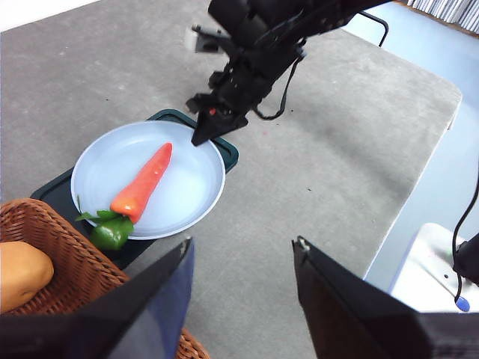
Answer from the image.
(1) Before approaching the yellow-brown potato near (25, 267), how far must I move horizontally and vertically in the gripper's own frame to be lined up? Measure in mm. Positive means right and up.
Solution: [-213, -124]
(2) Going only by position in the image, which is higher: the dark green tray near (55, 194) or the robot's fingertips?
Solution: the dark green tray near (55, 194)
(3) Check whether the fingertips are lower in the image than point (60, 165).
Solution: yes
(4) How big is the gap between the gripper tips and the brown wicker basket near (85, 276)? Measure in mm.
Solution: 288
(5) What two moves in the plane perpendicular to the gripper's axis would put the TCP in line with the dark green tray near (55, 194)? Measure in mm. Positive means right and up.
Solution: [-251, -104]
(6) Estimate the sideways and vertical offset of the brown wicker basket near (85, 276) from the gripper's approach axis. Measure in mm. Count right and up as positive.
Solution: [-166, -147]
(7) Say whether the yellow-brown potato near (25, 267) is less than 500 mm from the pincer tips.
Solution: yes
